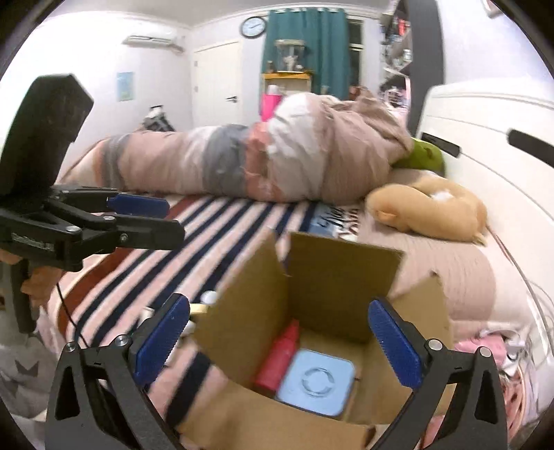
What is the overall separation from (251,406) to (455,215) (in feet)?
1.640

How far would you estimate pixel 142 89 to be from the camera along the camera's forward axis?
1903 mm

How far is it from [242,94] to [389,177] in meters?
2.907

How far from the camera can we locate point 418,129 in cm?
103.6

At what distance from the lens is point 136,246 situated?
0.354ft

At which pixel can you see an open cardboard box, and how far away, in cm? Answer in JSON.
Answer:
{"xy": [332, 273], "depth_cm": 24.1}

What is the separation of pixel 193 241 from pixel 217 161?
0.284 meters

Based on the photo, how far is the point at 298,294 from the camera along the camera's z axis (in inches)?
11.02

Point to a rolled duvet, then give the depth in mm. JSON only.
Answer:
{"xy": [263, 159], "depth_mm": 629}

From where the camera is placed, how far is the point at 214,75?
2.526 m

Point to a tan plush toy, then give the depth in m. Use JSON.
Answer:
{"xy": [429, 207], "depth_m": 0.367}

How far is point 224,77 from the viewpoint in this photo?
2519mm

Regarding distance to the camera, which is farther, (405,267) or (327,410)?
(405,267)

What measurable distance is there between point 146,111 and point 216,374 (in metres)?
3.110

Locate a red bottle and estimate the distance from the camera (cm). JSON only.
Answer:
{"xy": [278, 356], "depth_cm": 24.8}

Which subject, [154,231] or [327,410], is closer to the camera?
[154,231]

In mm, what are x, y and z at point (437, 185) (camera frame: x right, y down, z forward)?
(458, -146, 468)

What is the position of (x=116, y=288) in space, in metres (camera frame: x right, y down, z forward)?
(-0.344, 0.111, 0.357)

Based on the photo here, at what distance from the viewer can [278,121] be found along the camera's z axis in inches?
22.62

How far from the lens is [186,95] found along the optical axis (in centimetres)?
266.7

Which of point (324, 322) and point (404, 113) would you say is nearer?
point (324, 322)
